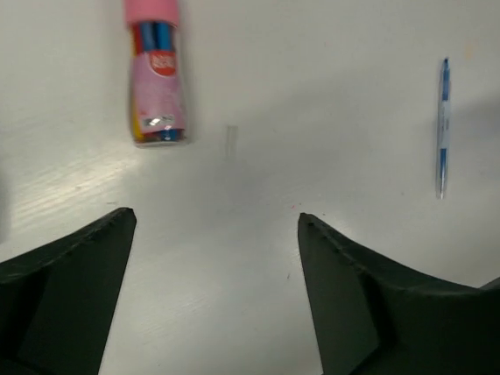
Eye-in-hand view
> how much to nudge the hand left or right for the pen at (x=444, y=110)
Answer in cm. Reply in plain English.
The side offset from the fingertips to the pen at (x=444, y=110) works out to 22.9 cm to the right.
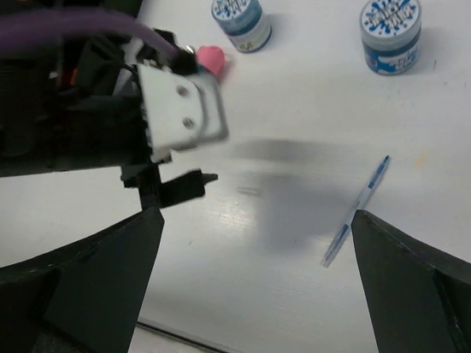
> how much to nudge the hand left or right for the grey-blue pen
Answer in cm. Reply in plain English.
The side offset from the fingertips to the grey-blue pen works out to 9.0 cm to the right.
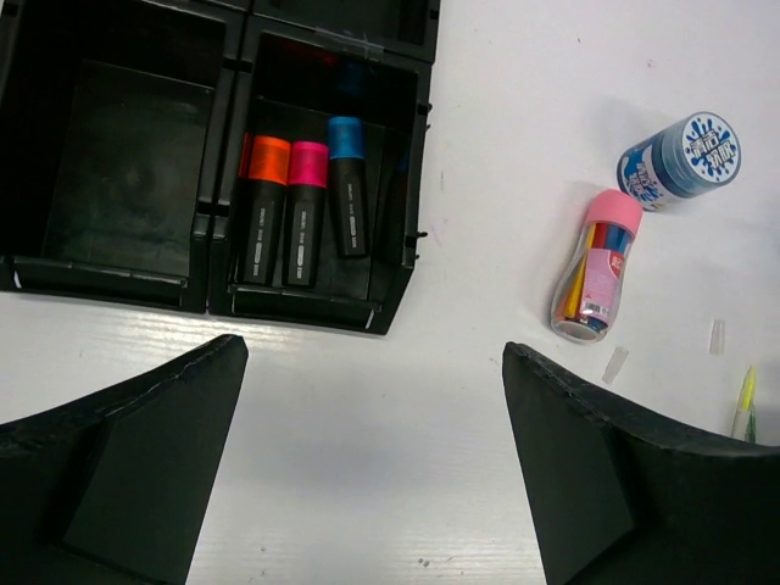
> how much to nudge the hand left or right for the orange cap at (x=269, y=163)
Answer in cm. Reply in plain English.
The side offset from the fingertips to the orange cap at (x=269, y=163) works out to 8.1 cm to the left.
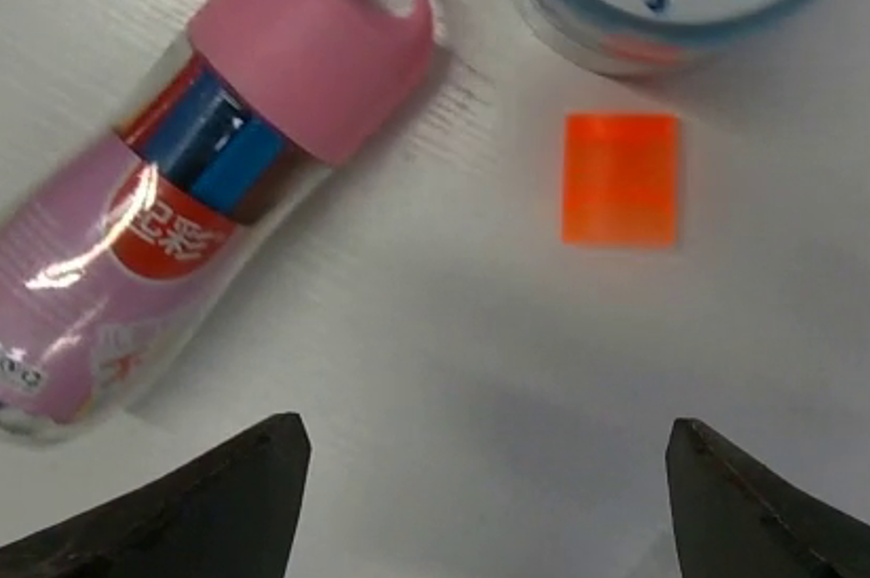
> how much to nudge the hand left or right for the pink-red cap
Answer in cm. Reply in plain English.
The side offset from the fingertips to the pink-red cap works out to 3.2 cm to the left.
